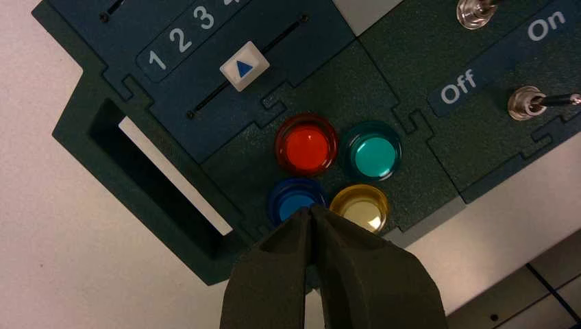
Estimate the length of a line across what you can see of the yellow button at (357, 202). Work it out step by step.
Actual size ~ 2.9 cm
Opposite edges: (338, 192), (387, 217)
Size in pixels = sqrt((387 - 338)**2 + (217 - 192)**2) = 55 px
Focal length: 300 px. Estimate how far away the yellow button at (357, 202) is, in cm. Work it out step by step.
Distance from the camera = focal length * actual size / size in pixels = 300 * 2.9 / 55 = 15.8 cm
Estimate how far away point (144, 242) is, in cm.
25.7
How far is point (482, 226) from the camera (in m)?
0.257
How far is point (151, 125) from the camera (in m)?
0.144
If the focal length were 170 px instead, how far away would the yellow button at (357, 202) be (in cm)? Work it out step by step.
Distance from the camera = focal length * actual size / size in pixels = 170 * 2.9 / 55 = 9.0 cm
